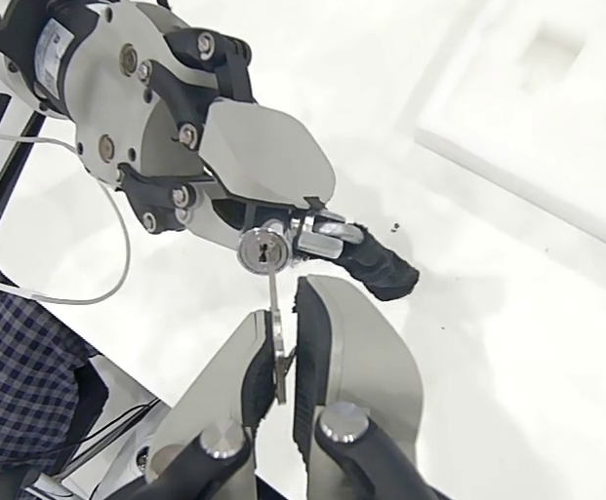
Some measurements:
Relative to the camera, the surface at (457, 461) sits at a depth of 16.2 in.
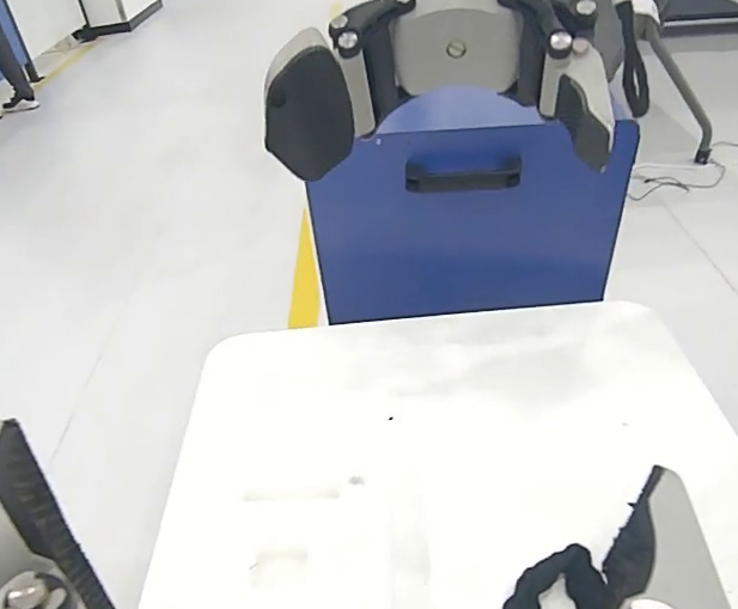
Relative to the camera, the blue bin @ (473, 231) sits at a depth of 31.6 in.
